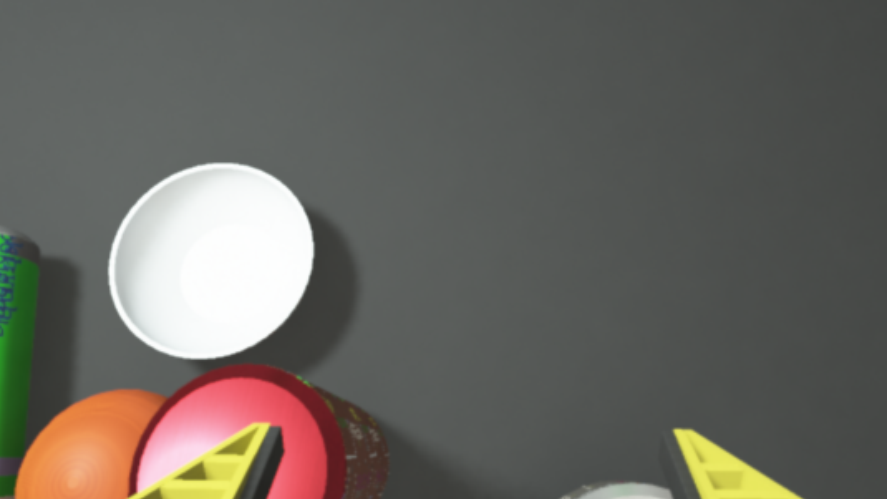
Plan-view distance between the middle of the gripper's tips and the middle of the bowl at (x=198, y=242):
13 cm
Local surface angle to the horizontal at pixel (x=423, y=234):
0°
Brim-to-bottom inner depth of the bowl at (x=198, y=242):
3 cm
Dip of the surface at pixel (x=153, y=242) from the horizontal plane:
54°
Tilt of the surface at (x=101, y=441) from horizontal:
25°
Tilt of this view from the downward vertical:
16°
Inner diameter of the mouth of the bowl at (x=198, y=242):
8 cm
